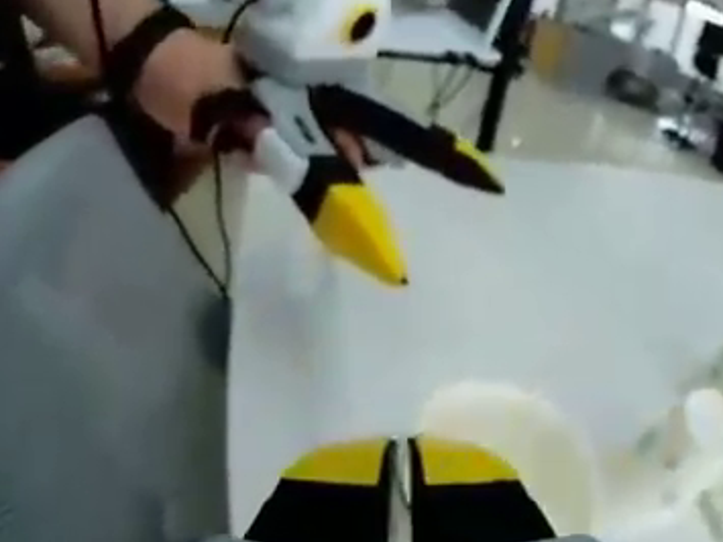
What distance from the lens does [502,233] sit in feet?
1.45

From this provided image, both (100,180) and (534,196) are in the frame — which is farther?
(534,196)

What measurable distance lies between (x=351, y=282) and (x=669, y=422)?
10.27 inches

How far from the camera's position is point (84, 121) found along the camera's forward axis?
220 millimetres

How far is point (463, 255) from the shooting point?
40.5cm

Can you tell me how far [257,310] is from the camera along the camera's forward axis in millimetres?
325

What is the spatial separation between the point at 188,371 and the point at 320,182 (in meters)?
0.17

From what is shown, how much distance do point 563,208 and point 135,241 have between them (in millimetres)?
474

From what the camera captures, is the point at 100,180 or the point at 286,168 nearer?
the point at 286,168

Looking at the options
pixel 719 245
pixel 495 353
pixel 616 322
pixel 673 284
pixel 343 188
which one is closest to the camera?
pixel 343 188

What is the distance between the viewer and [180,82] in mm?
233

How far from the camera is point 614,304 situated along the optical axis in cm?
36.6

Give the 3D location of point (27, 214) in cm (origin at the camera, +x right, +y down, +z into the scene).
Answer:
(-17.2, -2.5, 17.1)

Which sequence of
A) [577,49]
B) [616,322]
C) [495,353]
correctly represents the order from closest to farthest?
1. [495,353]
2. [616,322]
3. [577,49]

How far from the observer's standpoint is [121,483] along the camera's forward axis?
18.7cm

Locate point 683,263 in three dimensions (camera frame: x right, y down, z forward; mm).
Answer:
(404, -4, 437)

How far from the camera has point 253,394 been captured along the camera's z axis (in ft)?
0.88

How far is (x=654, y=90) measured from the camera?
4.18m

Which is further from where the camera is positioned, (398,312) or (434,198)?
(434,198)

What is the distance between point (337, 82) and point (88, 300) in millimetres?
204

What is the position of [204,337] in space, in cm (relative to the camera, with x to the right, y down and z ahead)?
(-11.7, 5.0, 30.6)

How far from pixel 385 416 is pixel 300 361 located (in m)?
0.07

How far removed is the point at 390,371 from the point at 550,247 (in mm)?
246
